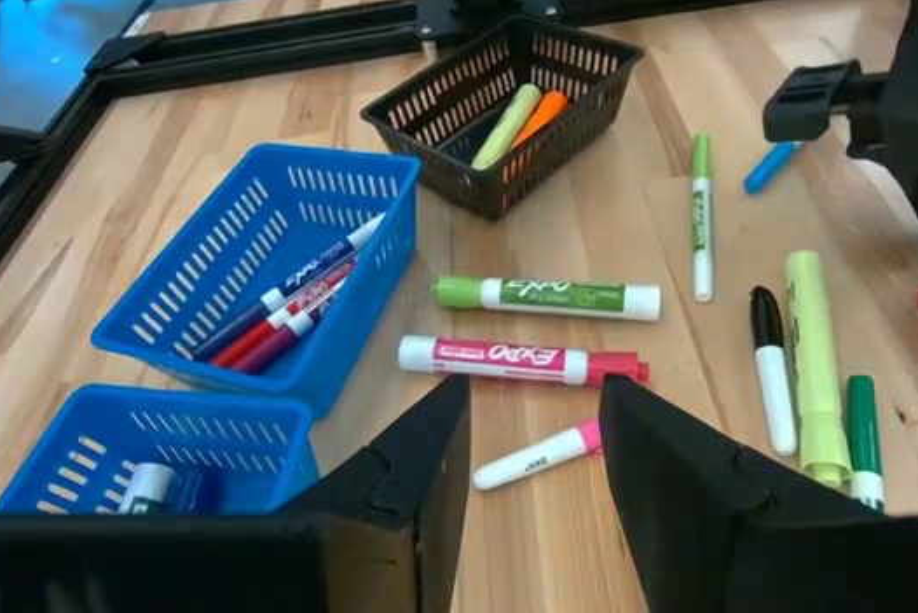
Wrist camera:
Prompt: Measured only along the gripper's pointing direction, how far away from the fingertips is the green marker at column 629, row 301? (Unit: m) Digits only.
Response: 0.173

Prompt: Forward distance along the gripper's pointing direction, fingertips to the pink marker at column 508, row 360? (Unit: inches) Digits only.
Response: 6.0

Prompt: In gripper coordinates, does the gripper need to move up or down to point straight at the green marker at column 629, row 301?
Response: down

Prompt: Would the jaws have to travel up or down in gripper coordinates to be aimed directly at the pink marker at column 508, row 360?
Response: down

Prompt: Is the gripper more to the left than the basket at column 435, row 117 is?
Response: No

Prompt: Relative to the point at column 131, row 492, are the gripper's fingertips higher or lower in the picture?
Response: Higher

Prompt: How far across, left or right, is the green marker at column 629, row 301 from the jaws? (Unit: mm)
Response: right 61

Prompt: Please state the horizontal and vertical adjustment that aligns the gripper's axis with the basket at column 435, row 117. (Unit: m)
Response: left 0.048, then up 0.043

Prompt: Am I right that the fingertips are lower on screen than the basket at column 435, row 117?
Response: Yes

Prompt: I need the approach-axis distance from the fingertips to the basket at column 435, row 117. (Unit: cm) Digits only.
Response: 32.0

